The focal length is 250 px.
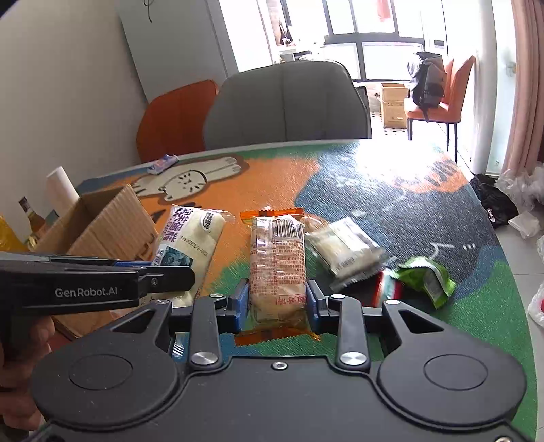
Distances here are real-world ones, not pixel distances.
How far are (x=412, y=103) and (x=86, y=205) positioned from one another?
193.8cm

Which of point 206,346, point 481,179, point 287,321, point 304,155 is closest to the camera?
point 206,346

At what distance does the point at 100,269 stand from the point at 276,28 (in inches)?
126.68

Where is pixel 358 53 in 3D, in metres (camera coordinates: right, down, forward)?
(0.933, -2.043, 2.425)

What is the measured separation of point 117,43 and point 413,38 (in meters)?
2.950

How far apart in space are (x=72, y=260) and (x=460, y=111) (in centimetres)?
199.5

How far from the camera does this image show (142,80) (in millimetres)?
959

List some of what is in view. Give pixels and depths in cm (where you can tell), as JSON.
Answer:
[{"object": "red packet", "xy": [388, 291], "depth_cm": 20.5}, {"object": "round table", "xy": [391, 190], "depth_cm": 34.0}, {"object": "orange-edged clear biscuit packet", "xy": [277, 265]}, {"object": "clear white packet", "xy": [343, 252]}, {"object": "green packet", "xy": [425, 279], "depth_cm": 19.8}]

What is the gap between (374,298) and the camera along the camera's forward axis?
8.41 inches

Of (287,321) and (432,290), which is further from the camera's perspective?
(432,290)

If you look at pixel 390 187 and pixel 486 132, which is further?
pixel 486 132

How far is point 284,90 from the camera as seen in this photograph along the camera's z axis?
671mm

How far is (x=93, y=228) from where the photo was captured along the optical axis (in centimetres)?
23.4

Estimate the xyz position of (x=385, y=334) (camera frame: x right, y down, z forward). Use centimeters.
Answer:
(3.7, 3.9, 7.9)

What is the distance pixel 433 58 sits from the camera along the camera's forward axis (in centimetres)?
122.6

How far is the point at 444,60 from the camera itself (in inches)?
52.72

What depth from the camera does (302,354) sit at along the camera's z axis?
0.196 meters

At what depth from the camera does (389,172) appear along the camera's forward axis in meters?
0.376
